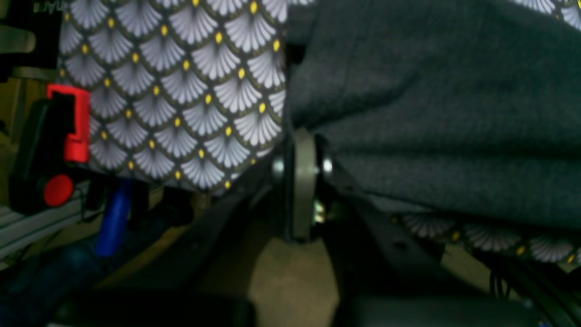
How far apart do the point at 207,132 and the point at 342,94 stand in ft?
0.315

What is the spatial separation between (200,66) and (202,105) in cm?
2.6

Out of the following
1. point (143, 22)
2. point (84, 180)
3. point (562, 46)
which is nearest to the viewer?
point (562, 46)

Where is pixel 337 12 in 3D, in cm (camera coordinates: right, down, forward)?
(2.5, -8.8, 14.1)

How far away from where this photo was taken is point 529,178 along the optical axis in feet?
0.458

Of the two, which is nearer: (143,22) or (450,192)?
(450,192)

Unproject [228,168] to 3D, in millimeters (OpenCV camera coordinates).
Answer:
(-48, 2, 175)

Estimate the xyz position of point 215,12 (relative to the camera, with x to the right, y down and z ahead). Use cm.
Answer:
(-5.1, -9.7, 15.6)

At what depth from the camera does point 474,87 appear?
0.439 ft

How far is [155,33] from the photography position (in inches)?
6.46

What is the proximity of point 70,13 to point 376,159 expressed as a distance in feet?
0.758

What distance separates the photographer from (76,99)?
0.574 ft

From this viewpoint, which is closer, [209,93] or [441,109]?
[441,109]

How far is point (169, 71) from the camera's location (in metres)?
0.168

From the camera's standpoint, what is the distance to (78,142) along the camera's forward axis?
18.2cm

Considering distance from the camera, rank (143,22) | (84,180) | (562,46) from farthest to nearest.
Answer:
(84,180), (143,22), (562,46)

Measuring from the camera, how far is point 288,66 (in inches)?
6.11

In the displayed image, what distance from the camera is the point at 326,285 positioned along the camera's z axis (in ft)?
3.391

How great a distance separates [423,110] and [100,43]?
0.218 meters

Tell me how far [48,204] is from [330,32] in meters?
0.215

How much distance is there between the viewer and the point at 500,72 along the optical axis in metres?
0.130

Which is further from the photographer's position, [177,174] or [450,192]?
[177,174]

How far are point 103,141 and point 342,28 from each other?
188 millimetres
